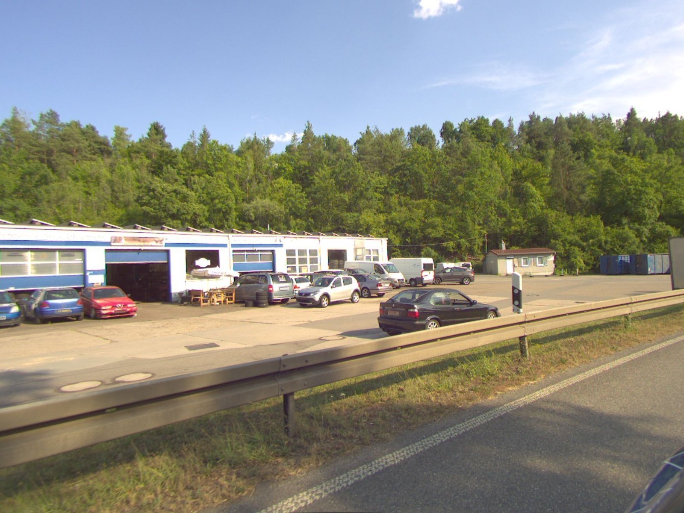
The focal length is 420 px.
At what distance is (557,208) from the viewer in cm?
6784

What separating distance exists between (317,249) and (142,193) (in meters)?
40.2

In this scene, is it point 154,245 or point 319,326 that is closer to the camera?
point 319,326

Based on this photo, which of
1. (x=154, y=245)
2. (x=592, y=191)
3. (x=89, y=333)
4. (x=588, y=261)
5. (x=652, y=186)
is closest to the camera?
(x=89, y=333)

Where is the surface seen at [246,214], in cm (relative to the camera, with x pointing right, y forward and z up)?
(-1637, 7224, 696)

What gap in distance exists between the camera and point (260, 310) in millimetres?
20831

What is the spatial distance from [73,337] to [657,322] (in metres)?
16.2

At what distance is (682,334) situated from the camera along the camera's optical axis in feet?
25.7

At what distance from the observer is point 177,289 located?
26276mm

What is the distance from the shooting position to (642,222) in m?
67.8

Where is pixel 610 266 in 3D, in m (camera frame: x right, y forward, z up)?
(36.39, 58.13, -1.25)

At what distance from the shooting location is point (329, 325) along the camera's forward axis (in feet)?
49.3

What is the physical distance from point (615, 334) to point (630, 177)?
7384cm

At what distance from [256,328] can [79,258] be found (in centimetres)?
1408

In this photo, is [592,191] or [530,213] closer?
[530,213]

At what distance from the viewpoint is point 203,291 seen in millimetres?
27483

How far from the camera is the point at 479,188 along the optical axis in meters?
68.1

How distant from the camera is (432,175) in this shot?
254 feet

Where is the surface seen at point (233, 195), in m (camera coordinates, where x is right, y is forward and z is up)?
(-17.58, 68.08, 9.42)

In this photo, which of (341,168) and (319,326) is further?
(341,168)

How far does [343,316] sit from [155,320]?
795 centimetres

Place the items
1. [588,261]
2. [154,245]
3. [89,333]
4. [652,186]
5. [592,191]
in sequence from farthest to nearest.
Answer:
[592,191] > [652,186] > [588,261] > [154,245] > [89,333]

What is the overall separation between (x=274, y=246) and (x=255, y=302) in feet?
31.4
